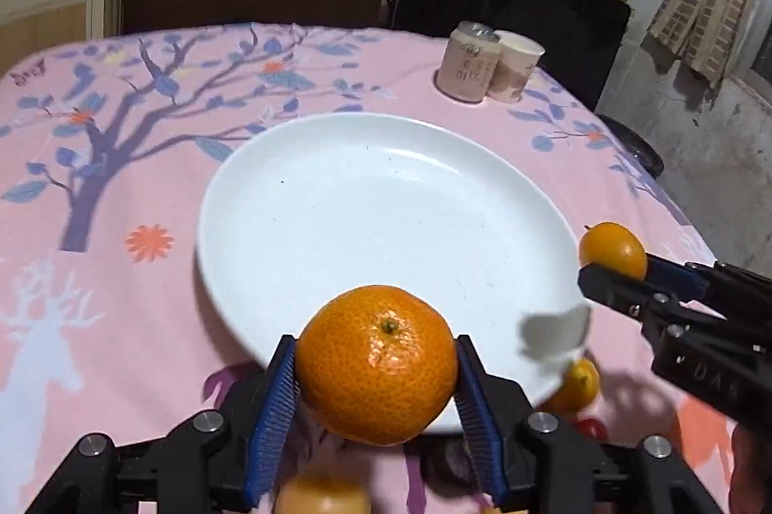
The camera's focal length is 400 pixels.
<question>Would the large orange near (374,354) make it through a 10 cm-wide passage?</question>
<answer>yes</answer>
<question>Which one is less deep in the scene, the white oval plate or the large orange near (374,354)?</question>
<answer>The large orange is nearer the lens.</answer>
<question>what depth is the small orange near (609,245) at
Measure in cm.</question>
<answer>17.6 cm or so.</answer>
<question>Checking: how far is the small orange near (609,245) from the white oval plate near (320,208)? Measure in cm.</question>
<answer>Roughly 19.0 cm.</answer>
